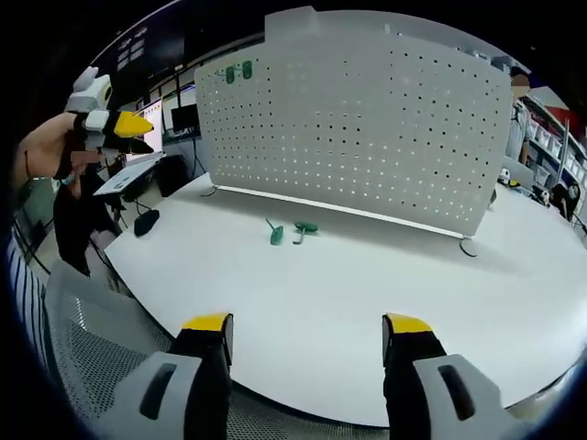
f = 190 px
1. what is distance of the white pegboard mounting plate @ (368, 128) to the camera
Its depth is about 30.0 centimeters.
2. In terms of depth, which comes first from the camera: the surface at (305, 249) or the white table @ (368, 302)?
Should be the white table @ (368, 302).
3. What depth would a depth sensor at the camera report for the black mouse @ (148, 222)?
Around 39.0 centimeters.
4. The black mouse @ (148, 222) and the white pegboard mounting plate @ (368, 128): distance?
~56.0 centimeters
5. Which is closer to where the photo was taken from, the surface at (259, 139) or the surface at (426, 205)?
Should be the surface at (426, 205).
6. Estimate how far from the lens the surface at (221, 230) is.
Its depth is about 37.8 centimeters.
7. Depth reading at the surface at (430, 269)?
I'd estimate 27.7 centimeters.
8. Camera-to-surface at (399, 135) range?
Roughly 28.3 centimeters.
